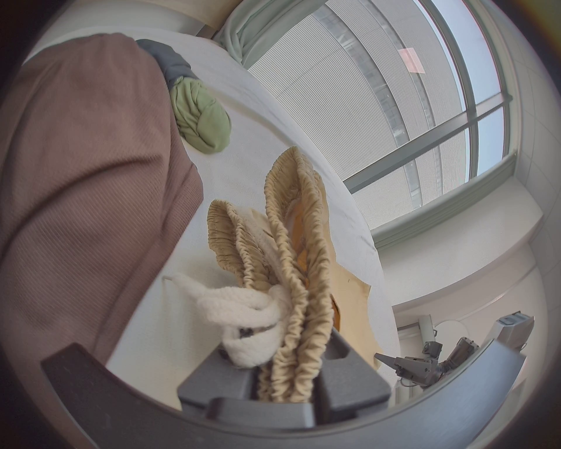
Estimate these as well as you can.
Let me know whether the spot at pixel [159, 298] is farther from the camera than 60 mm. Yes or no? yes
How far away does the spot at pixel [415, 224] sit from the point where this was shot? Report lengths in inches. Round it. about 56 in
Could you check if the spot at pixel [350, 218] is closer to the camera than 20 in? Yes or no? no
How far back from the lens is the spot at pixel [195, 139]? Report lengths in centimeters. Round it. about 17 cm
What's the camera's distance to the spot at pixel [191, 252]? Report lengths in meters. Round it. about 0.12 m
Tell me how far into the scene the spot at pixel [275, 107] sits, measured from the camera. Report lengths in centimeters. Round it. about 63 cm
